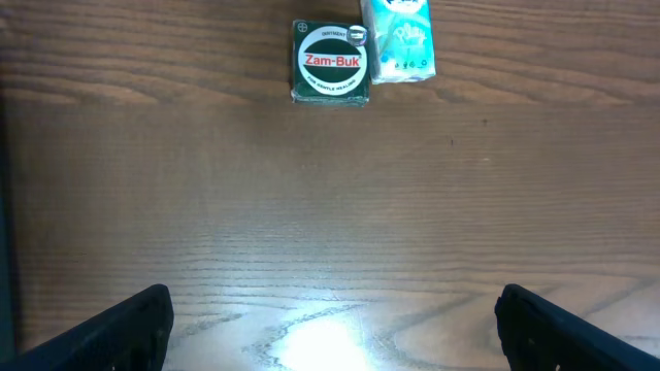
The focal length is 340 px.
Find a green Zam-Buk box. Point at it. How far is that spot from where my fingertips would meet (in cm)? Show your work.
Where the fingertips would meet: pixel (329, 304), depth: about 9.5 cm
Green Zam-Buk box: pixel (331, 66), depth: about 27.0 cm
Ahead = object depth - fingertip depth = 27.0 - 9.5 = 17.5 cm
Right of the fingertips: about 0.0 cm
Down from the fingertips: about -13.1 cm
Total distance = sqrt(ahead^2 + right^2 + down^2) = sqrt(17.5^2 + 0.0^2 + (-13.1)^2) = 21.9 cm
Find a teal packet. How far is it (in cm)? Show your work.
Location: (397, 19)
Opposite edges: (369, 43), (432, 36)
Size in pixels = sqrt((432 - 369)^2 + (43 - 36)^2) = 63 px
True size: about 5.1 cm
Distance = focal length * true size / size in pixels = 340 * 5.1 / 63 = 27.5 cm
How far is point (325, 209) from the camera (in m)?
0.297
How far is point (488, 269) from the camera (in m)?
0.317
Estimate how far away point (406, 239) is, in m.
0.307
